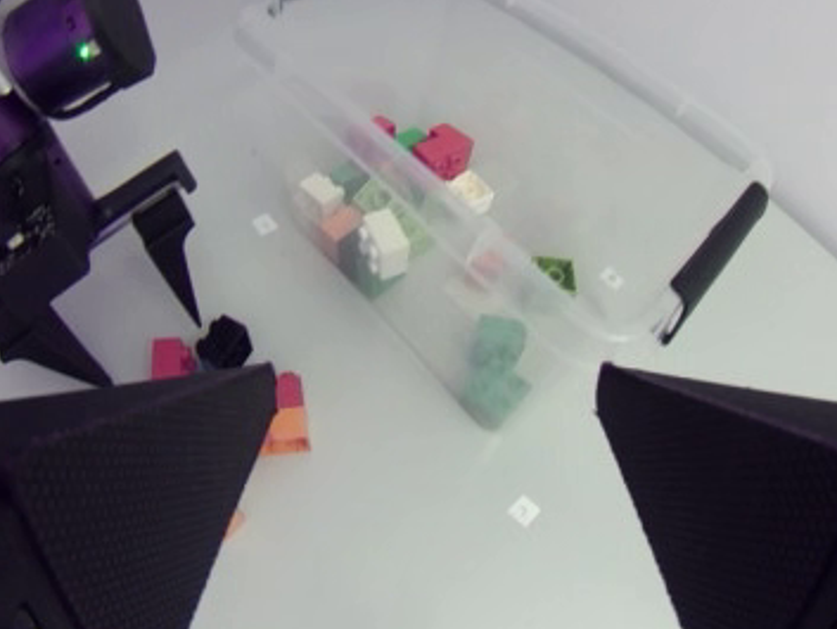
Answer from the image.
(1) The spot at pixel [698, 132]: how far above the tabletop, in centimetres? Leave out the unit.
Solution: 16.6
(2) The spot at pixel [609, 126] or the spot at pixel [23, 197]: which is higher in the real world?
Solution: spot at pixel [23, 197]
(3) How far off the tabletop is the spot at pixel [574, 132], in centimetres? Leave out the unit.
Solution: 11.3
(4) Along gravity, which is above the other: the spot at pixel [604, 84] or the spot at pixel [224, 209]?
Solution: spot at pixel [604, 84]
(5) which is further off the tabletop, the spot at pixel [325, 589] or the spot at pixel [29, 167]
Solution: spot at pixel [29, 167]
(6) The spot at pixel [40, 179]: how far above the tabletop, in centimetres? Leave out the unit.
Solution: 16.4
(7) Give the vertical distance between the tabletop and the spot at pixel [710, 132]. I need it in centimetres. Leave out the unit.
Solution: 17.1
